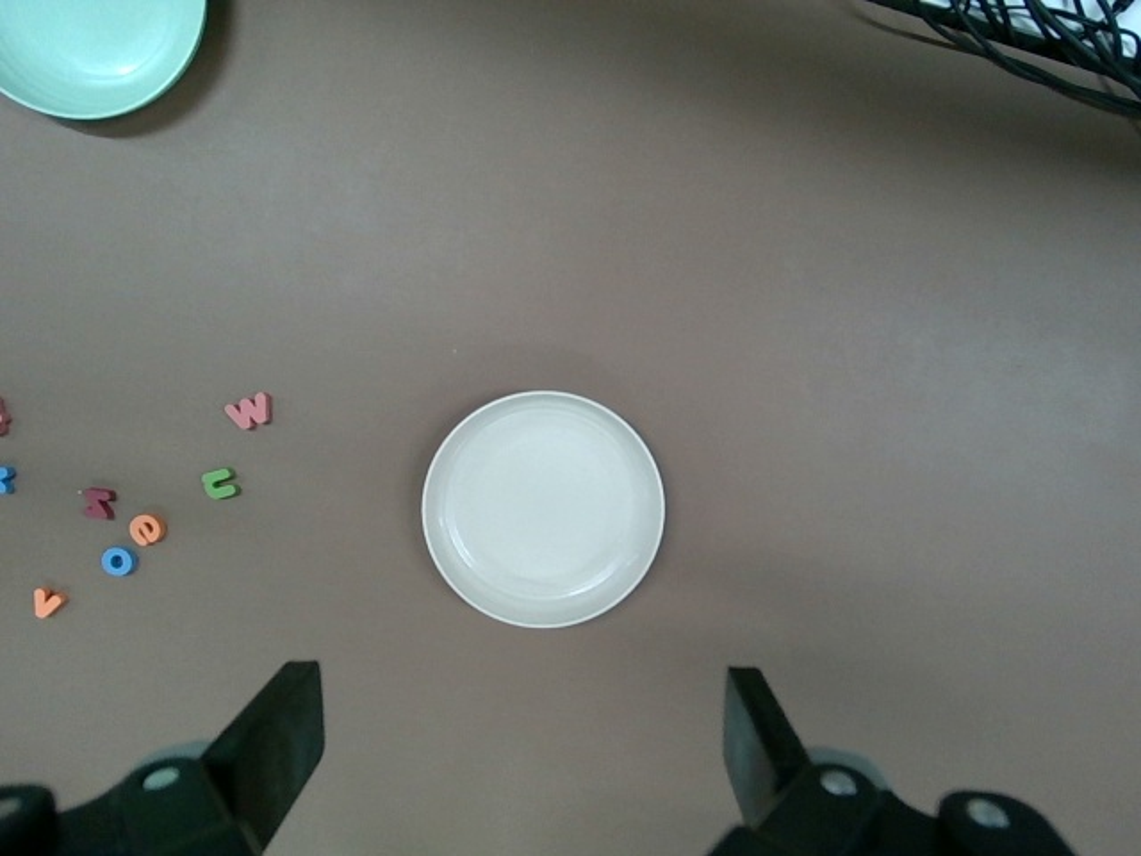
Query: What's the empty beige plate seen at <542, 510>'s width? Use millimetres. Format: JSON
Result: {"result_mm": 201}
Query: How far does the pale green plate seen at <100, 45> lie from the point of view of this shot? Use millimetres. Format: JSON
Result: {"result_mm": 539}
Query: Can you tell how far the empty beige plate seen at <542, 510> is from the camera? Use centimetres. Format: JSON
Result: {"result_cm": 58.5}
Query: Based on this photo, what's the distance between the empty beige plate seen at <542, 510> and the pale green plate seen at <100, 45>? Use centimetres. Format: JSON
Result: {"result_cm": 51.0}
